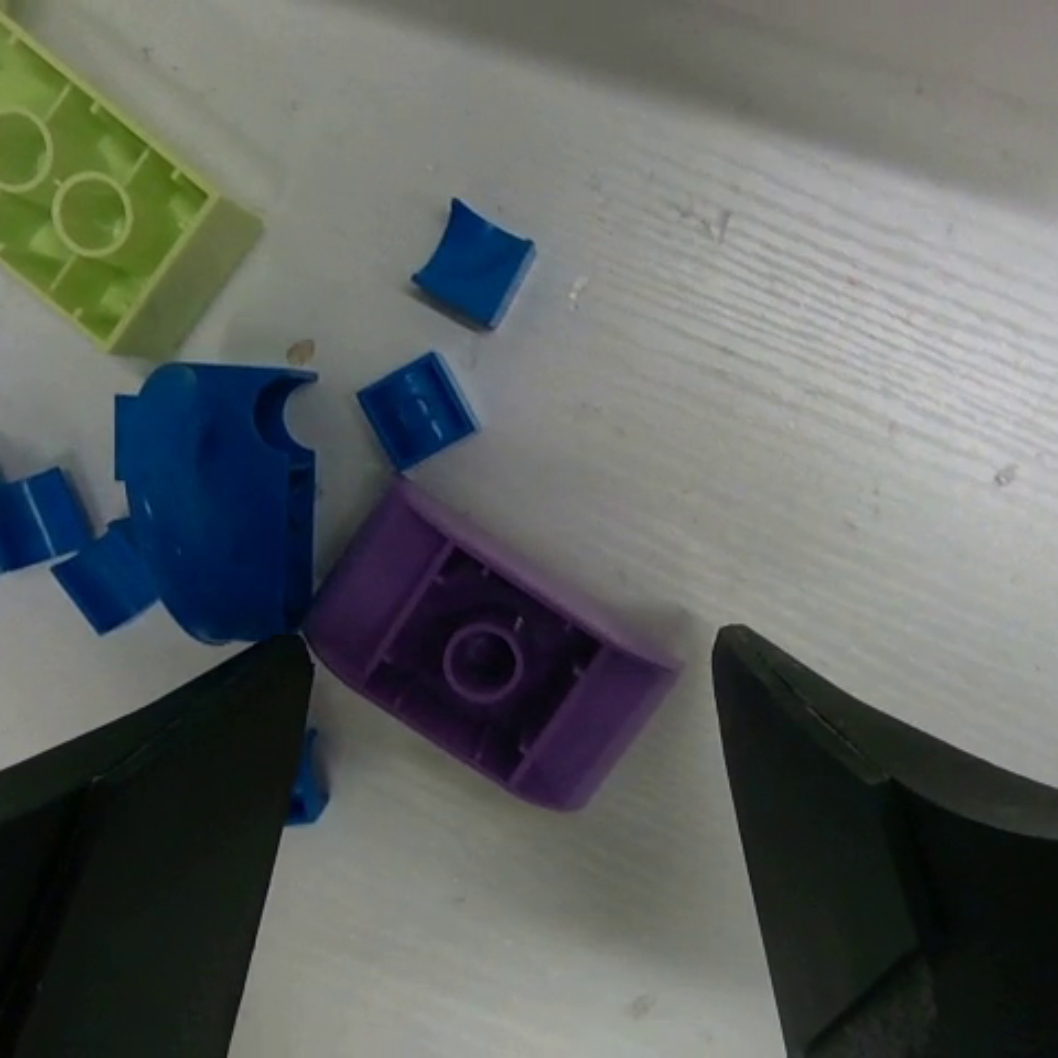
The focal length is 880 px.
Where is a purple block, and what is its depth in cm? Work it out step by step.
Location: (435, 622)
Opposite edges: (342, 559), (625, 746)
Span in pixels = √((625 - 342)² + (746 - 559)²) = 339 px
True span ≈ 5.7 cm
Depth = focal length × true span / span in pixels = 880 × 5.7 / 339 = 14.8 cm
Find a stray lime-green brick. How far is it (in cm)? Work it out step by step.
Location: (111, 230)
Opposite edges: (5, 265), (123, 118)
Span in pixels = √((123 - 5)² + (265 - 118)²) = 189 px
True span ≈ 3.0 cm
Depth = focal length × true span / span in pixels = 880 × 3.0 / 189 = 14.0 cm
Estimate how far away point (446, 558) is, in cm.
14.0
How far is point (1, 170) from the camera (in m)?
0.138
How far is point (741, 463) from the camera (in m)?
0.158
